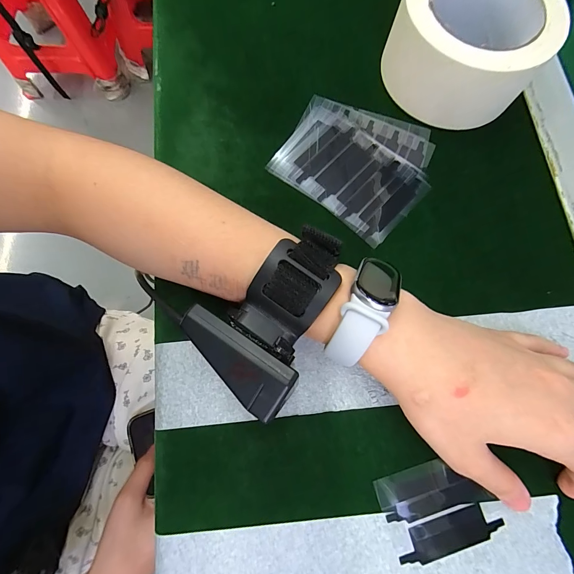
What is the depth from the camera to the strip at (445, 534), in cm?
17.6
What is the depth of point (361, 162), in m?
0.24
